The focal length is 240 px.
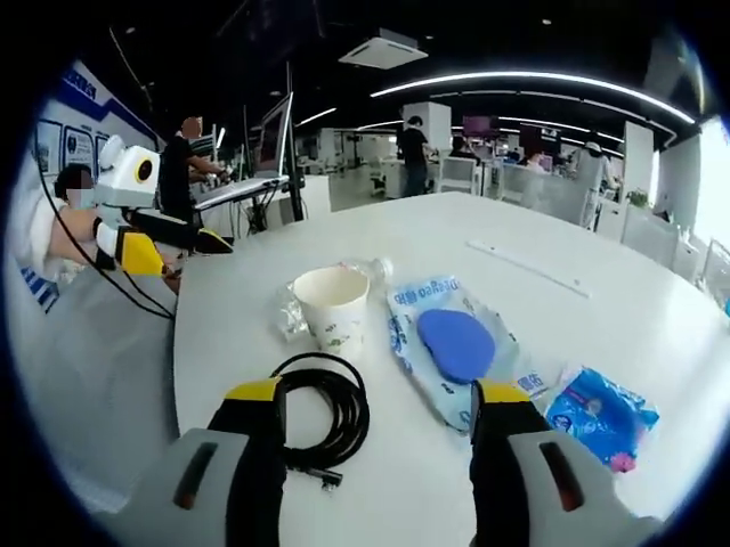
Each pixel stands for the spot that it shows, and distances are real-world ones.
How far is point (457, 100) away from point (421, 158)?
8.247 ft

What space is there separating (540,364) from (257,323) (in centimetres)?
35.2

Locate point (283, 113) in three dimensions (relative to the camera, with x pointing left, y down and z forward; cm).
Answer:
(25.6, -45.4, 51.3)

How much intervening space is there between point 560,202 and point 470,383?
144.6 centimetres

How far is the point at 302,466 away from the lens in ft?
0.411

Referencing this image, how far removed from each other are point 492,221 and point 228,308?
0.704 m

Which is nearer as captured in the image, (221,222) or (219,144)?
(221,222)

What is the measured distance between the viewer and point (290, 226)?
670 millimetres

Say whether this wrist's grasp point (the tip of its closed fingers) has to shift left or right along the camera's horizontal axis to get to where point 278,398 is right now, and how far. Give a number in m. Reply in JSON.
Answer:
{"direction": "left", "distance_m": 0.052}

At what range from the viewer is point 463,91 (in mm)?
3754

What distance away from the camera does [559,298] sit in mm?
307

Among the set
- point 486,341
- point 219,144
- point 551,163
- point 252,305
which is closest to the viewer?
point 486,341

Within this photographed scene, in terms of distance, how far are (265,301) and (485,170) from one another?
371.1 centimetres

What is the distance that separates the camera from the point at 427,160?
3265 millimetres

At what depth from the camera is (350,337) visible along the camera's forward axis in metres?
0.217

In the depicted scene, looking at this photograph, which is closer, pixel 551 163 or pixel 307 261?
pixel 307 261

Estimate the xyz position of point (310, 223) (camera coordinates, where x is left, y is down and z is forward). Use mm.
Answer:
(191, -157, 671)

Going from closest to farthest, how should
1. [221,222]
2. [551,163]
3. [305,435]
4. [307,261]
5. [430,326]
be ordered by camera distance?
[305,435], [430,326], [307,261], [221,222], [551,163]

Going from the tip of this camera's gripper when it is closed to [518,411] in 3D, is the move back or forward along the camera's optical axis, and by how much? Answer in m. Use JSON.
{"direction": "back", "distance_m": 0.063}

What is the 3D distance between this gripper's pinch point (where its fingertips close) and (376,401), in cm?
8.6

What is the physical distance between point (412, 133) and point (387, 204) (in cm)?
311.4

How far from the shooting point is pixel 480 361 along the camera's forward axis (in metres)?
0.212

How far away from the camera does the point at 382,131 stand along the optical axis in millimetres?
4759

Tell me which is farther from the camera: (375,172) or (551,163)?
(375,172)

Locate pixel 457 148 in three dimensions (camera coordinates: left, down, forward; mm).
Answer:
(-1049, -1658, 2641)

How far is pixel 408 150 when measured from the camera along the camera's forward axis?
10.938 ft

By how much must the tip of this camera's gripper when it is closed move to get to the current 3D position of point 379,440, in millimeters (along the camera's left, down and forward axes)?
(9, 74, 31)
